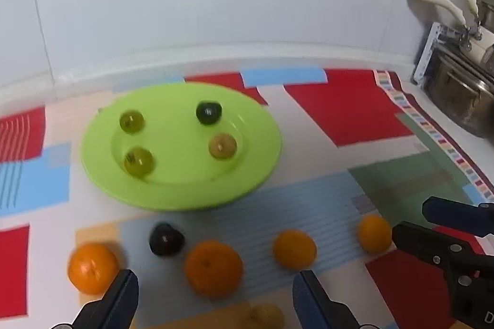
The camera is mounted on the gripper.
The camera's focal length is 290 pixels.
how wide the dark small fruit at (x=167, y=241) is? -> 2.7 cm
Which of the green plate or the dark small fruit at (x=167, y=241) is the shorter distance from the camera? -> the dark small fruit
